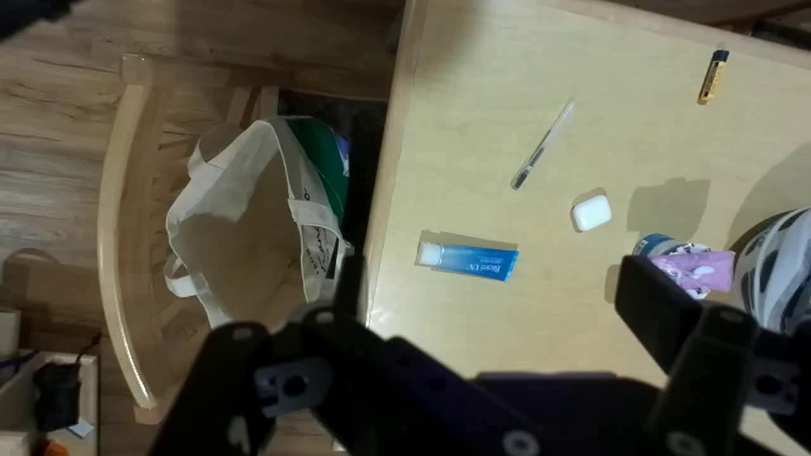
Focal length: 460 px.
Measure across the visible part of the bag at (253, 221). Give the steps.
Real size ≈ 23.2 cm
Edge pixels: (166, 224), (340, 220)
Apparent size = sqrt((340 - 166)^2 + (224 - 220)^2) = 174 px
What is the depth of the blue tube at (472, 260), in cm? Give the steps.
Real size ≈ 14.3 cm
Edge pixels: (419, 253), (513, 266)
Apparent size = sqrt((513 - 419)^2 + (266 - 253)^2) = 95 px
Distance from the camera = focal length * real size / apparent size = 460 * 14.3 / 95 = 69.2 cm
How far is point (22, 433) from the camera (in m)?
1.418
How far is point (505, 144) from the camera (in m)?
0.648
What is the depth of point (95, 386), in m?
1.614
